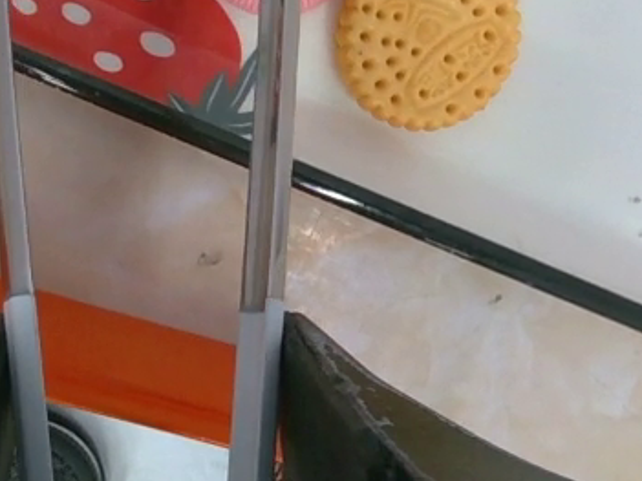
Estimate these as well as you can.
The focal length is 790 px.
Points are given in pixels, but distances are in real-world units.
The vector from the spot at pixel (147, 94) to the spot at pixel (330, 242) has a length of 0.069 m.
Seen from the camera, of the spot at pixel (147, 94) and the spot at pixel (330, 242) the further one is the spot at pixel (330, 242).
From the look of it, the spot at pixel (174, 425) is 0.172 m from the camera.
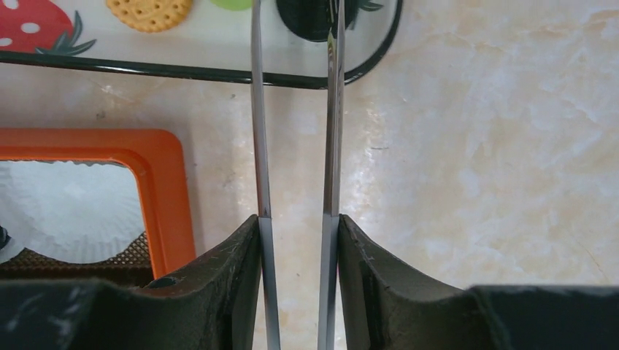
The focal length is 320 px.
The vector from the spot at pixel (295, 91) to the spot at pixel (129, 147) has a length of 0.102 m.
Seen from the camera, of the spot at pixel (129, 147) and the spot at pixel (31, 181) the further one is the spot at pixel (31, 181).
From the look of it, the spot at pixel (4, 90) is 0.194 m from the camera.
